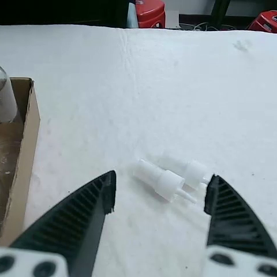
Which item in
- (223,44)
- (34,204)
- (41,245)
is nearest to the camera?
(41,245)

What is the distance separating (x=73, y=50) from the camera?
0.388 metres

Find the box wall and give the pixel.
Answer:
[22,150]

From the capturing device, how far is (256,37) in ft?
1.559

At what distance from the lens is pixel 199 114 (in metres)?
0.326

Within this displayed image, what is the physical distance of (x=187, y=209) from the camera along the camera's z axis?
240mm

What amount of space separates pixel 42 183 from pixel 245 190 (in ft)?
0.632

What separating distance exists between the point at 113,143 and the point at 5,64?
200 millimetres

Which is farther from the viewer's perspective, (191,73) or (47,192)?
(191,73)

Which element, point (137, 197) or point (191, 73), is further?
point (191, 73)

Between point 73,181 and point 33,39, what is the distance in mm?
266

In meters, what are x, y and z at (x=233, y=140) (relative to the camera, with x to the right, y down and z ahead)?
(0.107, 0.002, 0.304)

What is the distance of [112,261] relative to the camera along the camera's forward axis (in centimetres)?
20.3

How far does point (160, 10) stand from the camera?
1336 mm

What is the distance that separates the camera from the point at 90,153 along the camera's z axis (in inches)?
10.48

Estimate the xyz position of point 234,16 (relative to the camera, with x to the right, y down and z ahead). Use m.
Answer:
(0.627, -0.800, 1.757)

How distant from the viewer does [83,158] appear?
26.1 cm

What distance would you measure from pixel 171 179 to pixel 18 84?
0.165 metres
